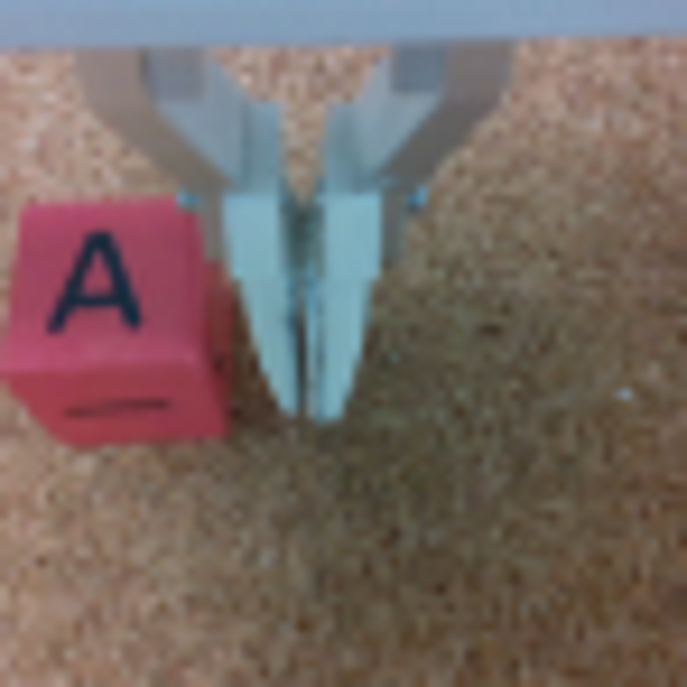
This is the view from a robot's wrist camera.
Question: What's the distance from my viewpoint to pixel (x=403, y=338) (centimeters)? Round it.
Answer: 20 cm.

Question: camera to pixel (x=218, y=403) distance pls
[centimeters] Round it.
Answer: The camera is 18 cm from pixel (x=218, y=403).

Question: Report the depth value at pixel (x=570, y=580). [centimeters] Round it.
Answer: 18 cm.

Question: Tell me the distance from the viewpoint to pixel (x=162, y=311). [centimeters] Round it.
Answer: 17 cm or so.

Question: Report the depth value at pixel (x=524, y=106). [centimeters] Round it.
Answer: It's roughly 23 cm from the lens.

Question: How far is pixel (x=570, y=580) from pixel (x=218, y=403) (centimeters)? Round it.
Answer: I'd say 7 cm.

Question: Could you tell me how far apart pixel (x=162, y=311) and pixel (x=524, y=106) really are (centimeters)? Round it.
Answer: Estimated: 11 cm.

Question: Please report the distance between the lens and pixel (x=41, y=431). [centimeters] Round it.
Answer: Estimated at 20 cm.

